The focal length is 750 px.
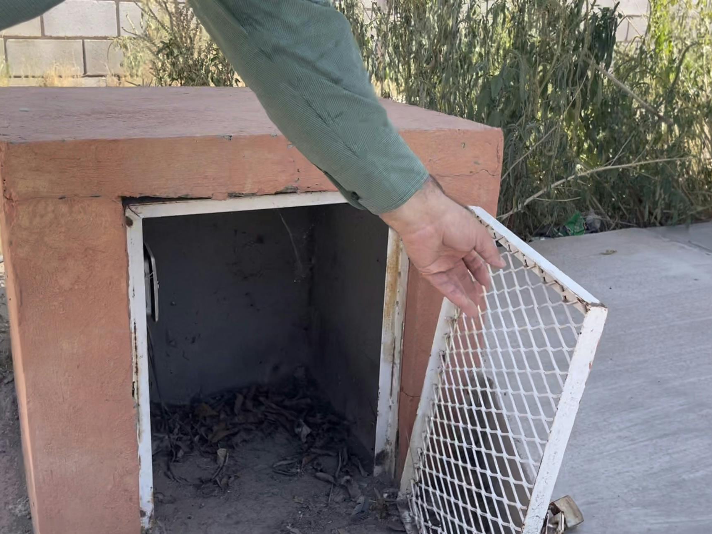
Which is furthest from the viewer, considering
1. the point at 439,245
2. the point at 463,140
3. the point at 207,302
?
the point at 207,302

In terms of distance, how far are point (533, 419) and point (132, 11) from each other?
9.24 m

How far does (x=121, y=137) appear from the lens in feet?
6.97

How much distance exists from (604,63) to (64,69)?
790 cm

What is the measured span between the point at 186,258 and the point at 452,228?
254cm

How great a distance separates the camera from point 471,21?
440 cm

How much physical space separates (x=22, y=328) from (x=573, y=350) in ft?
4.97

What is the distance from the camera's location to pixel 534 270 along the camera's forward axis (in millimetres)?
2089

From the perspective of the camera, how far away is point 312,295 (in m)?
4.23

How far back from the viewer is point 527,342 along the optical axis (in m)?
3.59

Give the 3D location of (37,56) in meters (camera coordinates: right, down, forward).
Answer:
(-4.34, -2.87, 10.22)

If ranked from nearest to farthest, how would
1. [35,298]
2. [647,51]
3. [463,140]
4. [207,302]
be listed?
[35,298]
[463,140]
[207,302]
[647,51]

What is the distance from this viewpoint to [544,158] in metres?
4.66

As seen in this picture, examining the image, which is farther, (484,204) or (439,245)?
(484,204)

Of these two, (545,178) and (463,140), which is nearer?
(463,140)

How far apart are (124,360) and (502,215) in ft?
9.84

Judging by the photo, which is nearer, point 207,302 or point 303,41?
point 303,41

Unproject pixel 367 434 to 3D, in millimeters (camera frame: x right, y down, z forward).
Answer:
(53, 753, 3398)

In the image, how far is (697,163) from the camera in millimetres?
5696

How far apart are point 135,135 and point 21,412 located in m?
1.07

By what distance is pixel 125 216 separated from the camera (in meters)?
2.22

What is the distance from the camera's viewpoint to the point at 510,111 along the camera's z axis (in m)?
4.37

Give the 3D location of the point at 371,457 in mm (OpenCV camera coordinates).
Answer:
(68, 832, 3296)
